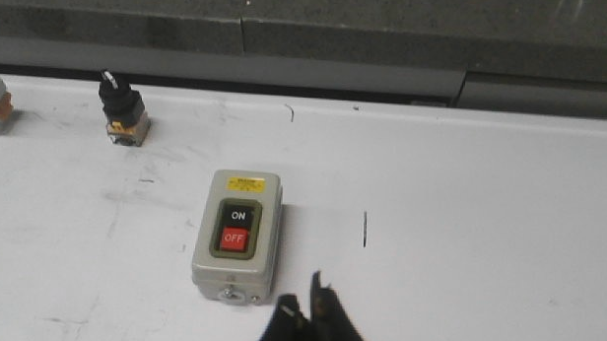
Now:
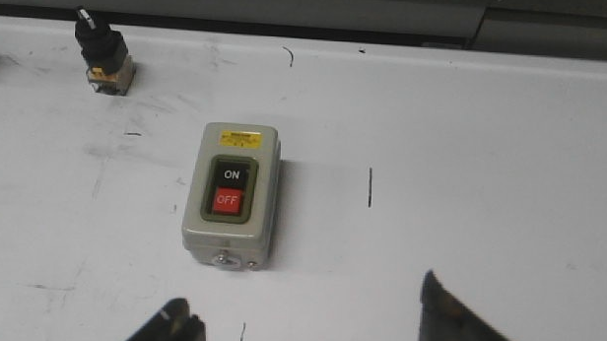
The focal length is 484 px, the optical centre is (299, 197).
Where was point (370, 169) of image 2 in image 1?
[365, 212]
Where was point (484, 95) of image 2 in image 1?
[467, 147]
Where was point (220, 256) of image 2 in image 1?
[226, 290]
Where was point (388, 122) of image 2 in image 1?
[381, 171]
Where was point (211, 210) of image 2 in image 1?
[219, 247]
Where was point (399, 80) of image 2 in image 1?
[390, 134]
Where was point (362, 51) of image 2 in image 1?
[356, 109]
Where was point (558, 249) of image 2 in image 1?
[539, 287]
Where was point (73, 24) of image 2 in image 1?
[97, 84]
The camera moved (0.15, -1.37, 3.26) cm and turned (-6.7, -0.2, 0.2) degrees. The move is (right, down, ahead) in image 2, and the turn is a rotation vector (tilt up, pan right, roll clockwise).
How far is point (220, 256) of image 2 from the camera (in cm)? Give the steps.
In image 1: (226, 290)
Lens distortion: small
Corrected for the turn = (226, 290) rotated by (6.7, 0.2, -0.2) degrees = (229, 233)
Parallax in y = 233 − 256 = -23 px
Pixels from centre = 233 − 197 = 36 px
Depth = (focal length × move down − pixels from centre × move ahead) ÷ parallax = (484 × (-1.37) − 36 × 3.26) ÷ (-23) = (-663.08 − 117.36) ÷ (-23) = -780.44 ÷ (-23) = 33.9 cm
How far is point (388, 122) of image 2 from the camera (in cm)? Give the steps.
In image 1: (381, 171)
Lens distortion: small
Corrected for the turn = (381, 171) rotated by (6.7, 0.2, -0.2) degrees = (384, 113)
Parallax in y = 113 − 122 = -9 px, too small to triangulate
Estimated depth ≈ 42.7 cm
